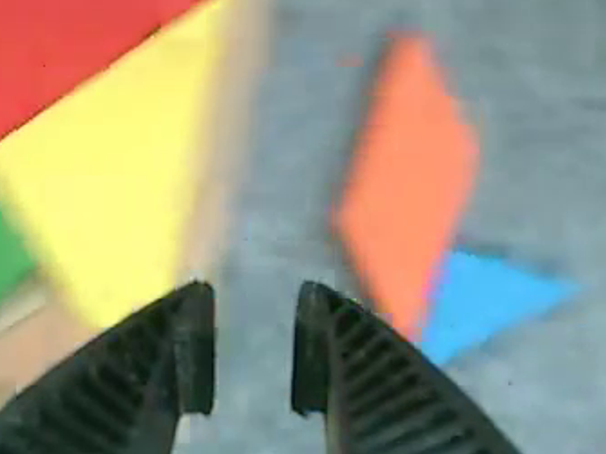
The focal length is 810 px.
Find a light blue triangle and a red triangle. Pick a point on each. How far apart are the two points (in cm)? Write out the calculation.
Light blue triangle: at (494, 295), depth ≈ 19.6 cm
Red triangle: at (11, 18), depth ≈ 19.1 cm
Gap in the image plane ≈ 13.2 cm
Depth gap = 19.6 - 19.1 = 0.5 cm
Distance = sqrt(gap in the image plane^2 + depth gap^2) = sqrt(13.2^2 + 0.5^2) = 13.2 cm
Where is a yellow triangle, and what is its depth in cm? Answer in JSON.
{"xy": [123, 181], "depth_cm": 19.2}
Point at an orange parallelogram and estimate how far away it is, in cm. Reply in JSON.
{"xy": [413, 174], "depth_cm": 19.6}
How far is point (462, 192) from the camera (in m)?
0.20
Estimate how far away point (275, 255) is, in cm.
20.3
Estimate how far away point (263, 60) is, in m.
0.20
